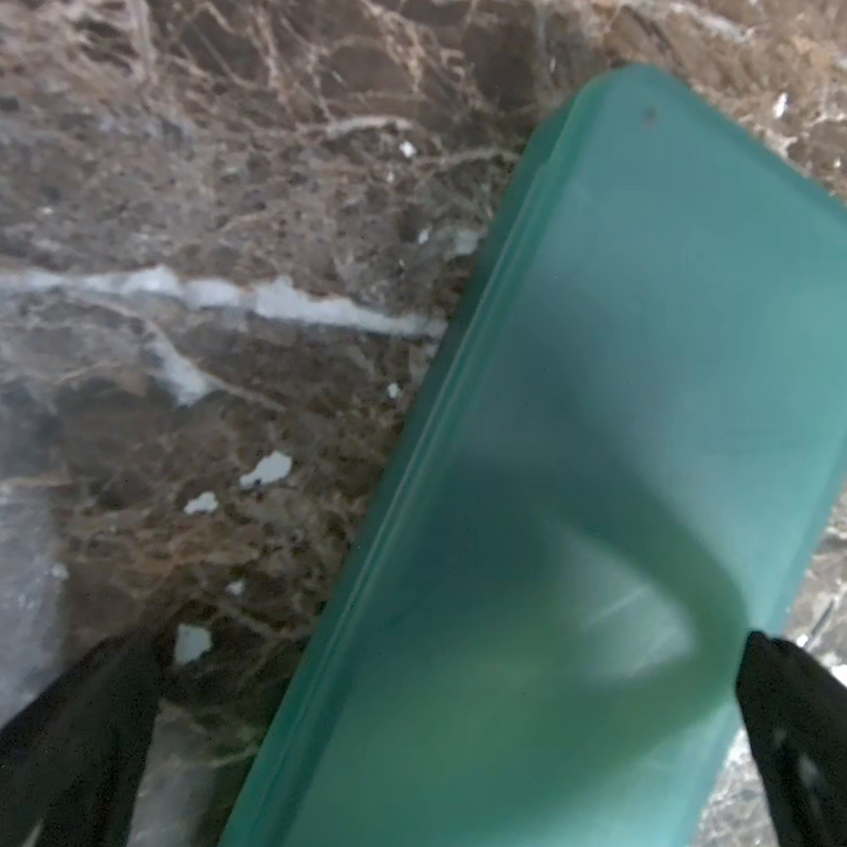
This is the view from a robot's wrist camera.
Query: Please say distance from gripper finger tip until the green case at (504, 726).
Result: 1.1 centimeters
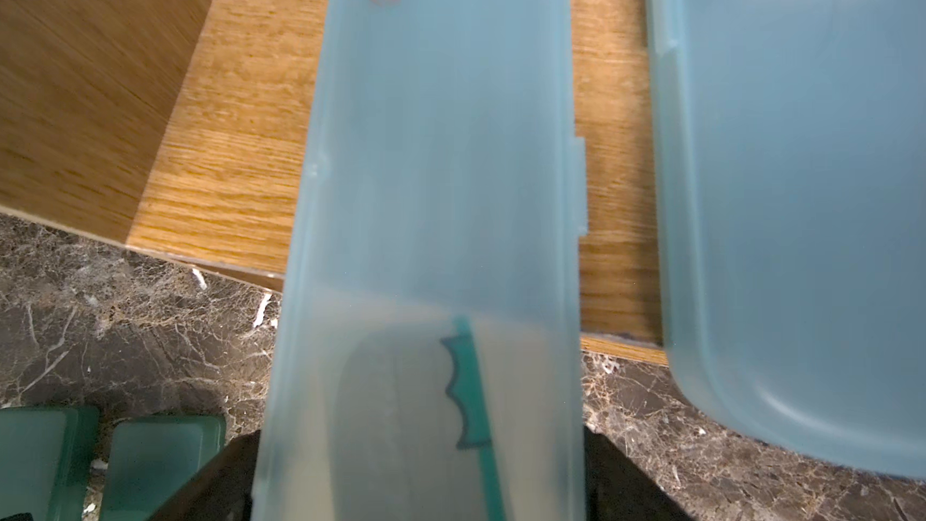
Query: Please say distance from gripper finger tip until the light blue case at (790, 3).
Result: 15.2 centimeters
